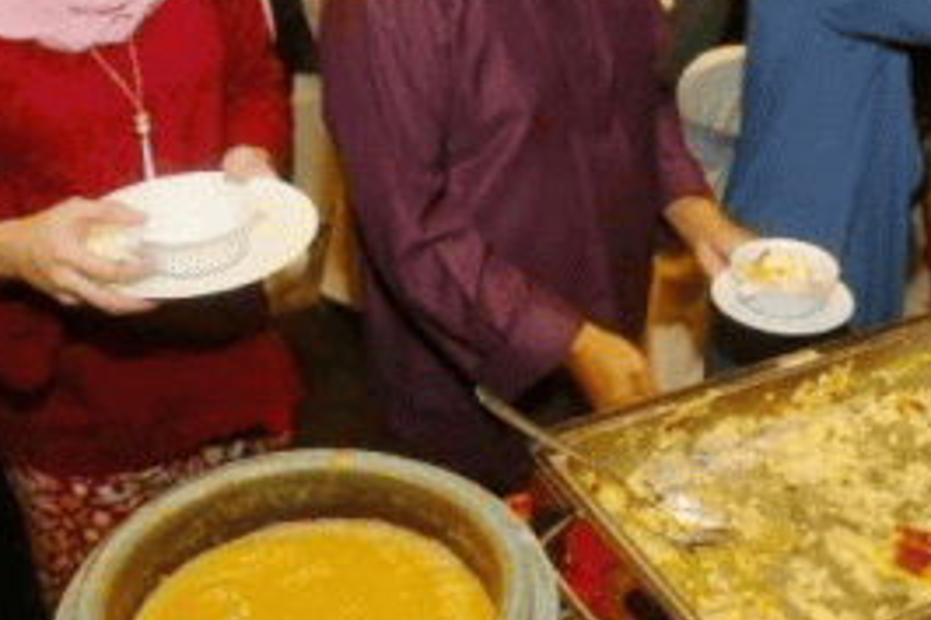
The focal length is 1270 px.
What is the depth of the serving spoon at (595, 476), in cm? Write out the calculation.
Opposite edges: (475, 395), (724, 532)
Physical size across the view ≈ 26.3 cm
Size in pixels = sqrt((724 - 475)^2 + (532 - 395)^2) = 284 px
Distance = focal length * physical size / size in pixels = 1270 * 26.3 / 284 = 117.6 cm
